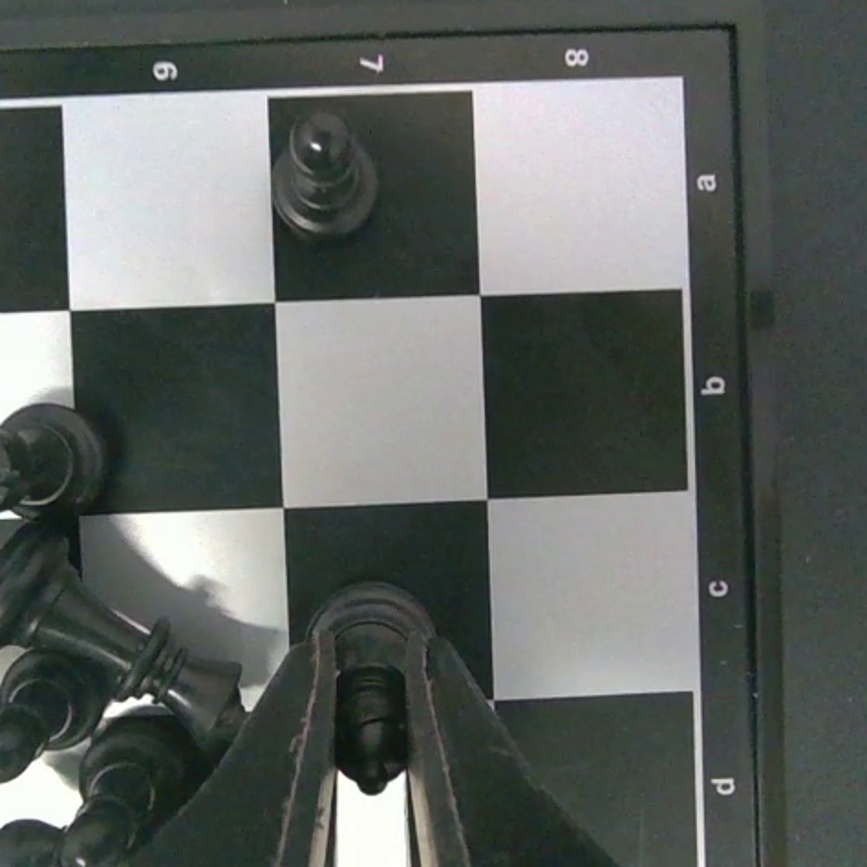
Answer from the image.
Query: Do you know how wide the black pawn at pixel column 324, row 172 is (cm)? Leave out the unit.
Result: 1.5
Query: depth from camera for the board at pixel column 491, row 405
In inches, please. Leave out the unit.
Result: 4.4
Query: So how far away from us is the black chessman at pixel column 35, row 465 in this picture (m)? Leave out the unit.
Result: 0.097
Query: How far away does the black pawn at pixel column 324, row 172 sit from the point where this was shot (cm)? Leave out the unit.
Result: 9.1
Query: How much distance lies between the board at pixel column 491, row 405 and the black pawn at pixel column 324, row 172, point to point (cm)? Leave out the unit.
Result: 4.3
